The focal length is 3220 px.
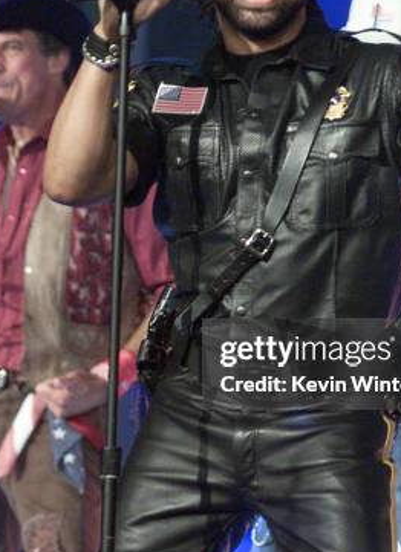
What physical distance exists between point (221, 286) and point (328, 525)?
1.98ft

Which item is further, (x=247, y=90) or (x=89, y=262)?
(x=89, y=262)

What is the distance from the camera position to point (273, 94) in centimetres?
681

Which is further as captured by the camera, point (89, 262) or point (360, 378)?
point (89, 262)

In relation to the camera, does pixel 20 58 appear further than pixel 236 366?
Yes

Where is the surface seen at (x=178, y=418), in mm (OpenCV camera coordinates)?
(-45, 288, 6517)

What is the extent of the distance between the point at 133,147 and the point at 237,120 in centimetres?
24

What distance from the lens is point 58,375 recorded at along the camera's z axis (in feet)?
31.9

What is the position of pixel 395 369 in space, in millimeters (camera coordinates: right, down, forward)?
(397, 190, 6551)

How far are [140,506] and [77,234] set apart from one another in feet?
11.8

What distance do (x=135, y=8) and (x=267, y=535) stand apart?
2317 millimetres

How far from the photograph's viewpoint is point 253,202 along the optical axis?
6630mm

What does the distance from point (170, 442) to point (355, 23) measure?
355cm

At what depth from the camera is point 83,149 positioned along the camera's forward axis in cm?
674

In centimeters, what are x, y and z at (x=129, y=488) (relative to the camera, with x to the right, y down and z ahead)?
(-14, 43, 650)

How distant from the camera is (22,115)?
1043 cm

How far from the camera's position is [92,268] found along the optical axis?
32.7 ft

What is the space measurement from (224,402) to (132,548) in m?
0.34

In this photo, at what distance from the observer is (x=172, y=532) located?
6.38 metres

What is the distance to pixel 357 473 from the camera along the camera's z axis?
626cm

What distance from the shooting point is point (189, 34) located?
13257 millimetres
